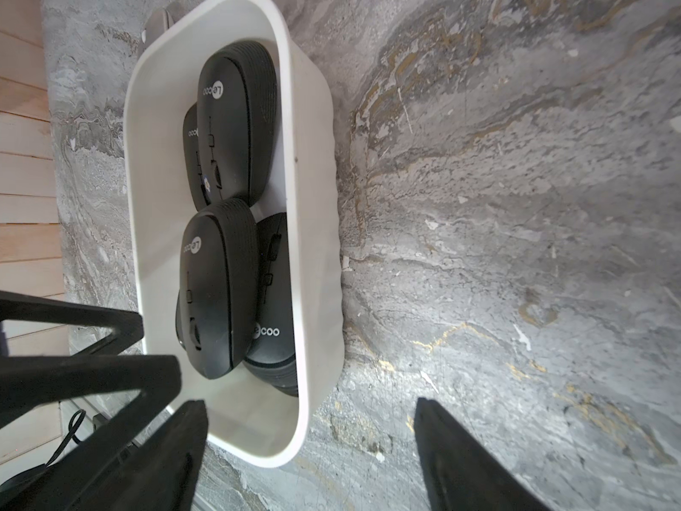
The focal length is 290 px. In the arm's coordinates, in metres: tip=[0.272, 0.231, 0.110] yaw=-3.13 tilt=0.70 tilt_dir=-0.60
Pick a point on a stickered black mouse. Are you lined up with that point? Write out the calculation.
Stickered black mouse: at (270, 355)
Going straight down, the gripper lands at: (405, 329)
Error right in the picture ≈ -0.055 m
Error up in the picture ≈ -0.008 m
Picture right, in the arm's axes = (cos(yaw), sin(yaw)) = (cos(-3.13), sin(-3.13)) = (-1.000, -0.012)
Picture up, in the arm's axes = (-sin(yaw), cos(yaw)) = (0.012, -1.000)
Move = error right * picture right + error up * picture up = -0.055 * (-1.000, -0.012) + (-0.008) * (0.012, -1.000) = (0.055, 0.009) m
New position = tip + move = (0.272, 0.231) + (0.055, 0.009) = (0.327, 0.240) m
Distance to move = sqrt(0.055^2 + 0.009^2) = 0.056 m
Lined up (within 0.02 m)? 0.056 >= 0.02, so no
